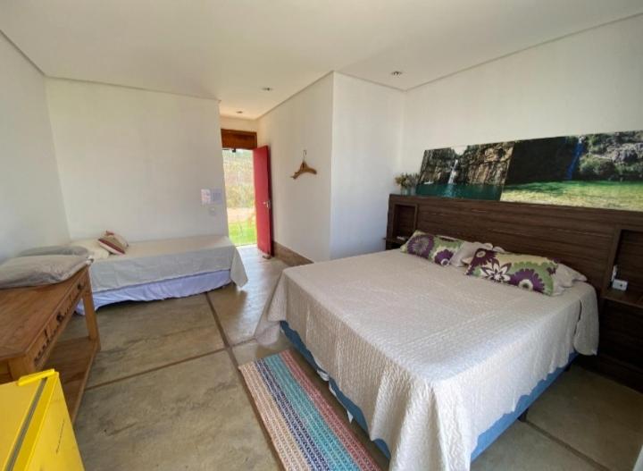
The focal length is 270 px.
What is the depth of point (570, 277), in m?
2.064
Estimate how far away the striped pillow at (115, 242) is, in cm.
313.7
